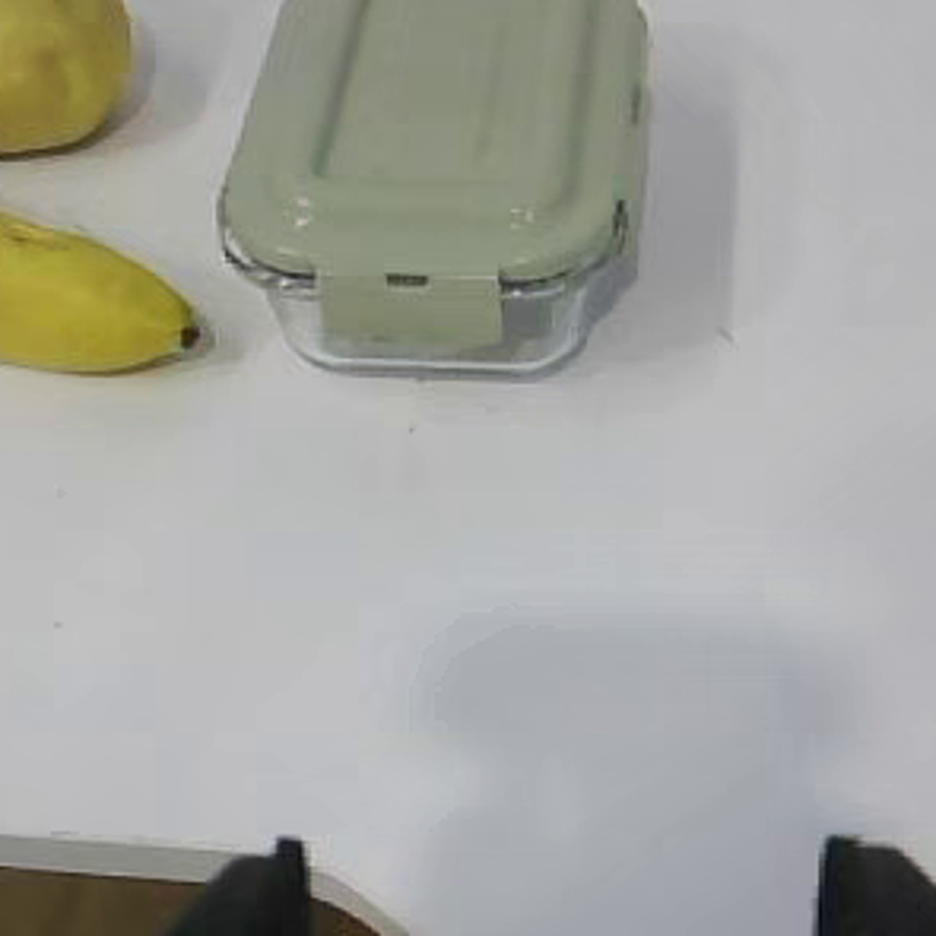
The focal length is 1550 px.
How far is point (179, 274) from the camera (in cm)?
47.0
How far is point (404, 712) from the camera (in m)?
0.38
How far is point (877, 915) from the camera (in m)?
0.10
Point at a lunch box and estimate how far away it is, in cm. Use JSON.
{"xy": [442, 153], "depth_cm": 40.4}
